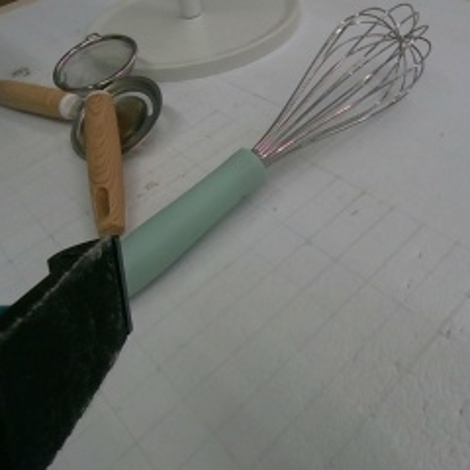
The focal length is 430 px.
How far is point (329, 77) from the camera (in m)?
0.325
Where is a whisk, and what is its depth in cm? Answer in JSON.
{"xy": [363, 73], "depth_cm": 32.4}
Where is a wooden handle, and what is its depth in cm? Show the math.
Location: (100, 140)
Edge pixels: (89, 165), (120, 162)
Apparent size = √((120 − 89)² + (165 − 162)²) = 31 px
Physical size ≈ 1.8 cm
Distance = focal length × physical size ÷ apparent size = 430 × 1.8 ÷ 31 = 25.0 cm
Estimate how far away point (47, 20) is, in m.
0.475
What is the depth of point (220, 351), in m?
0.185
